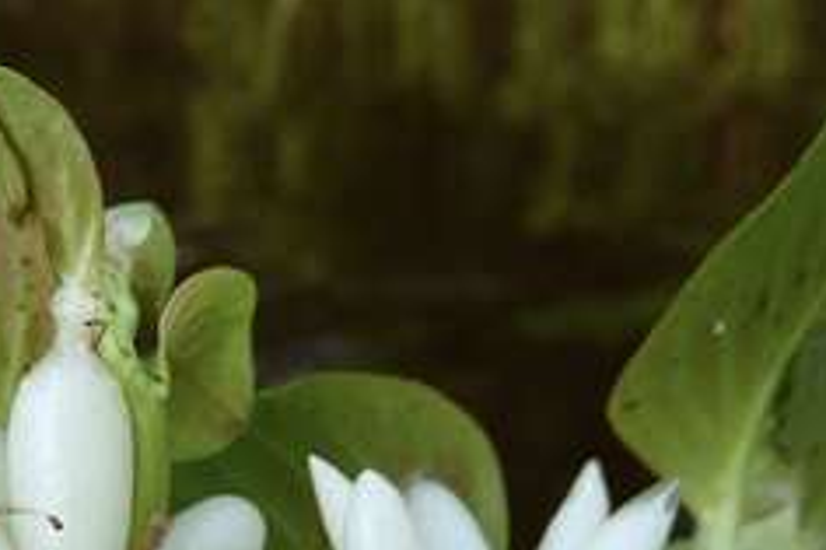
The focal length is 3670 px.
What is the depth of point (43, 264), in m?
0.256
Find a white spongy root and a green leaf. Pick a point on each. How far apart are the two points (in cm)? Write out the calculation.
White spongy root: pixel (71, 478), depth ≈ 24.3 cm
Green leaf: pixel (351, 446), depth ≈ 28.2 cm
Difference across the image ≈ 2.1 cm
Depth difference = 28.2 − 24.3 = 3.9 cm
Distance = √(difference across the image² + depth difference²) = √(2.1² + 3.9²) = 4.4 cm
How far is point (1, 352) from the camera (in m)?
0.261
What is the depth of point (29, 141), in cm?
25.5
